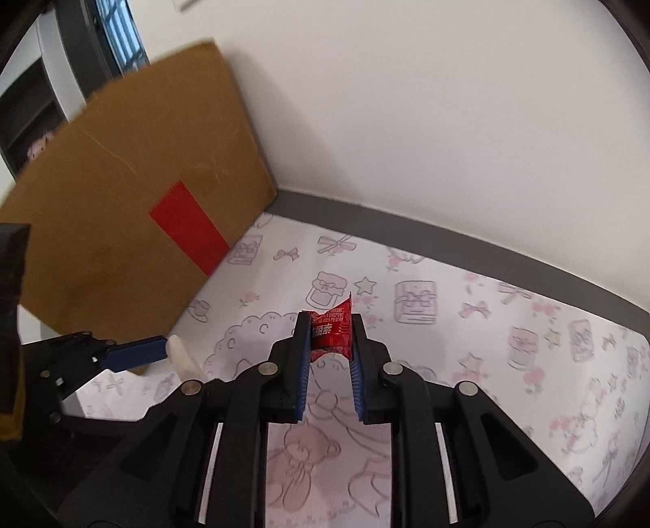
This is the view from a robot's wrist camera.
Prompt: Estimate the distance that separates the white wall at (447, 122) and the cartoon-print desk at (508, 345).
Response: 19.0 centimeters

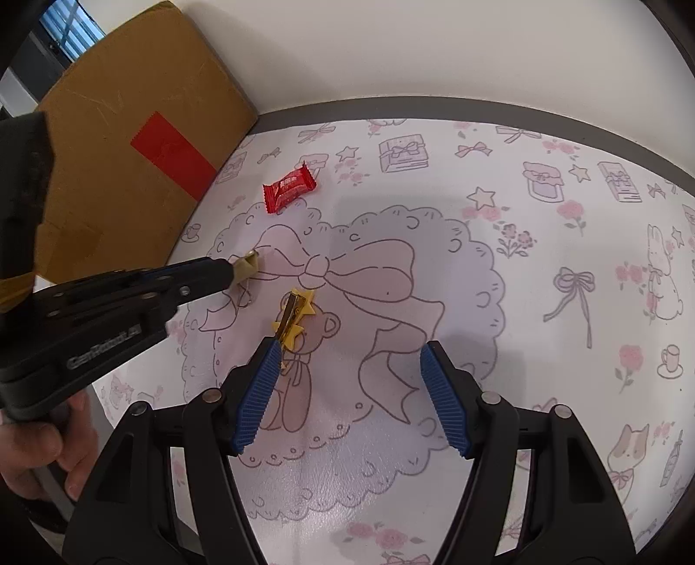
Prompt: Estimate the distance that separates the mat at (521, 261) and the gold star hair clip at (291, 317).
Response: 13.9 centimeters

